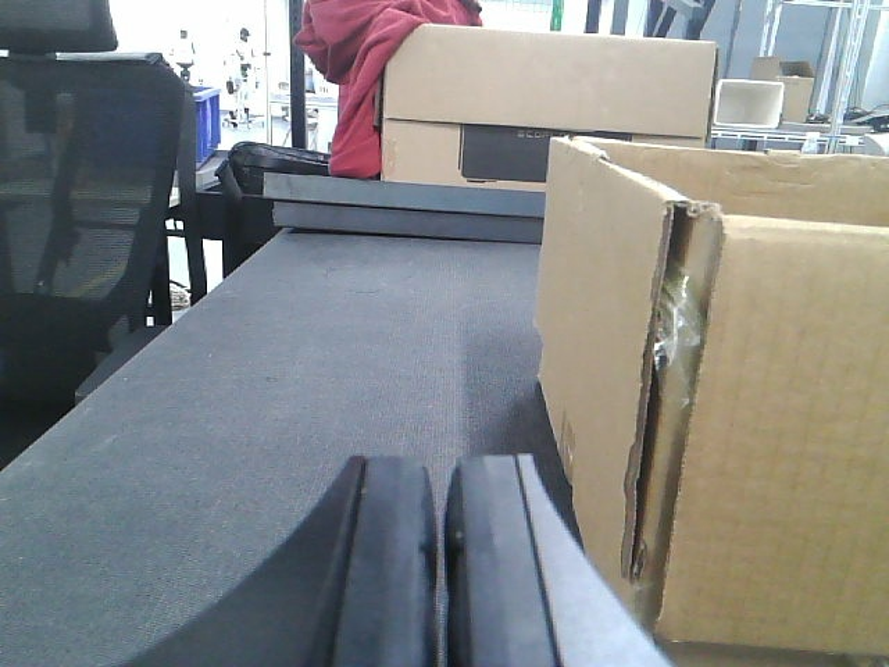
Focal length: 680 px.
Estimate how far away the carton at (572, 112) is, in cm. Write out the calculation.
Real size ~ 45.0 cm
Endpoints: (383, 101), (709, 121)
Apparent size = sqrt((709 - 383)**2 + (121 - 101)**2) = 327 px
Distance = focal length * real size / apparent size = 680 * 45.0 / 327 = 93.6 cm
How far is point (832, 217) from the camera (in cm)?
49.5
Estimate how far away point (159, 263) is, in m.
1.170
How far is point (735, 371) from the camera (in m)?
0.219
